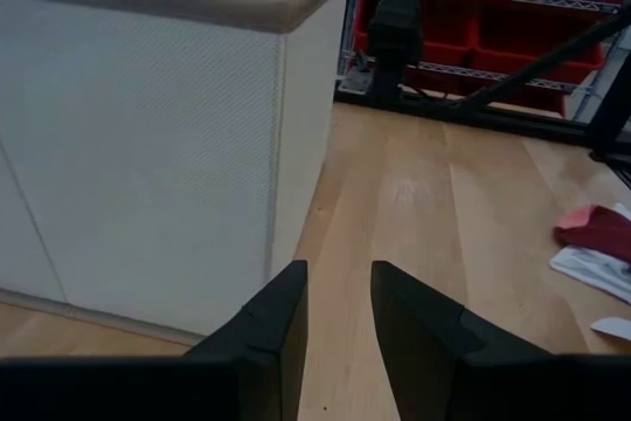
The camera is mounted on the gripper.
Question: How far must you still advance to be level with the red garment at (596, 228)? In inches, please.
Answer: 9.7 in

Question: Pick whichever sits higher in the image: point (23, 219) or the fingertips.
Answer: point (23, 219)

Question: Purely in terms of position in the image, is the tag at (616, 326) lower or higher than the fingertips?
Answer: lower

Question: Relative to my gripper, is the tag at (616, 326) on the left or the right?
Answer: right

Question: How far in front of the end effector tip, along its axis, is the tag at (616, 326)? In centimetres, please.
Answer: 14.8 cm

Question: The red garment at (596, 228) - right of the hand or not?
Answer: yes

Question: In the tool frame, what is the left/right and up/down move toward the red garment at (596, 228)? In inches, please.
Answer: 10.8 in right; 3.3 in down

